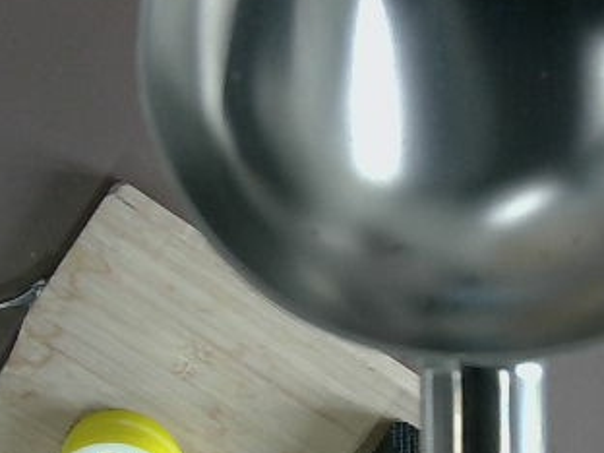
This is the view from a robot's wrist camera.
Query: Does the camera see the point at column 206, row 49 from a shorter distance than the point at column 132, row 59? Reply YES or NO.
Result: YES
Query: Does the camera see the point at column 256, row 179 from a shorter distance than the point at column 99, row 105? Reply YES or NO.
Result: YES
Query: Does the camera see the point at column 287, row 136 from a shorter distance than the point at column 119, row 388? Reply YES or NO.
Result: YES
